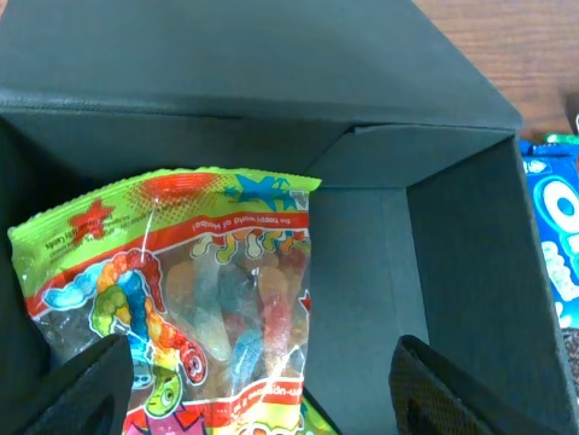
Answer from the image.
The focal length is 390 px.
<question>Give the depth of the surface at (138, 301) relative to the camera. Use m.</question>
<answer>about 0.156 metres</answer>
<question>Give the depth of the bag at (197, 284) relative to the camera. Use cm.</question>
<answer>about 16.4 centimetres</answer>
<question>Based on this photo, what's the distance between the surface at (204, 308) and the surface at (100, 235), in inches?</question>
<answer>about 2.0 inches</answer>
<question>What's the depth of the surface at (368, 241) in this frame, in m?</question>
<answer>about 0.230 metres</answer>
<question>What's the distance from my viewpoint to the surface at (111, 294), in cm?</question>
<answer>about 15.2 centimetres</answer>
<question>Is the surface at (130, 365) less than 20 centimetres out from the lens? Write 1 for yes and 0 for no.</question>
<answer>1</answer>
